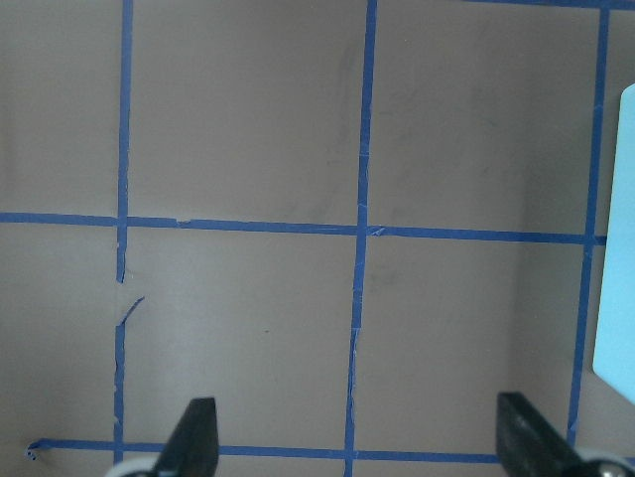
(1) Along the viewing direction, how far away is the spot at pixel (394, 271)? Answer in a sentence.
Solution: From where the picture was taken, the spot at pixel (394, 271) is about 18.9 inches away.
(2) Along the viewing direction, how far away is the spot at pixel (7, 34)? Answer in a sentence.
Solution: From where the picture was taken, the spot at pixel (7, 34) is about 18.0 inches away.
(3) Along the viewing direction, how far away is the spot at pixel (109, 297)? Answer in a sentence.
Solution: From where the picture was taken, the spot at pixel (109, 297) is about 18.8 inches away.
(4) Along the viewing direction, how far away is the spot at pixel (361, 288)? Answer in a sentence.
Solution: From where the picture was taken, the spot at pixel (361, 288) is about 18.9 inches away.
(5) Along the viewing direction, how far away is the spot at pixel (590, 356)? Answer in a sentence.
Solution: From where the picture was taken, the spot at pixel (590, 356) is about 19.2 inches away.
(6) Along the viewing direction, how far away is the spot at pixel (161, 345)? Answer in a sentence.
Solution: From where the picture was taken, the spot at pixel (161, 345) is about 19.0 inches away.
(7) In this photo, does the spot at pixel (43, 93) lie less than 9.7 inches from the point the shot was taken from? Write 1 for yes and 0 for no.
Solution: 0
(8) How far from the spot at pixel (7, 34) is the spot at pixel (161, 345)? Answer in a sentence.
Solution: Measured in 3D, the distance from the spot at pixel (161, 345) to the spot at pixel (7, 34) is 13.8 inches.
